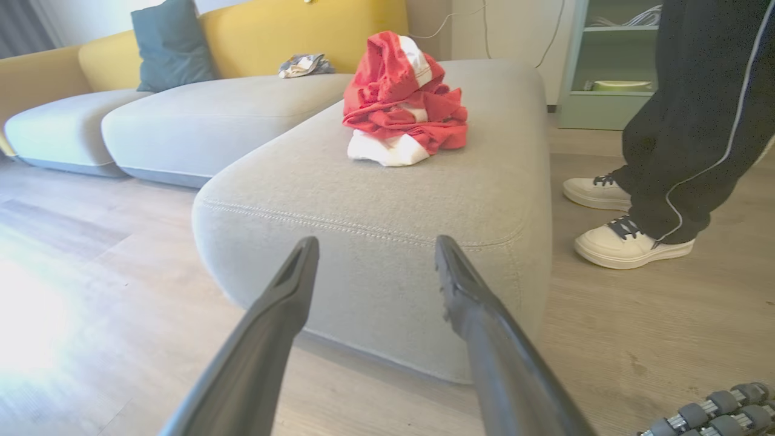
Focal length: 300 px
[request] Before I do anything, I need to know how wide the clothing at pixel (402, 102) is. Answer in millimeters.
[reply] 184 mm
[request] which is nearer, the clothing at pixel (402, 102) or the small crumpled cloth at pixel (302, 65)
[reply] the clothing
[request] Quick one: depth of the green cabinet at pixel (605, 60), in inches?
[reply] 54 in
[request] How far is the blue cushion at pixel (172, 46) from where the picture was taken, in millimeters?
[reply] 1362 mm
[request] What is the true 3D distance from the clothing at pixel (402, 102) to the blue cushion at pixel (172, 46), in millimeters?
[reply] 1525 mm
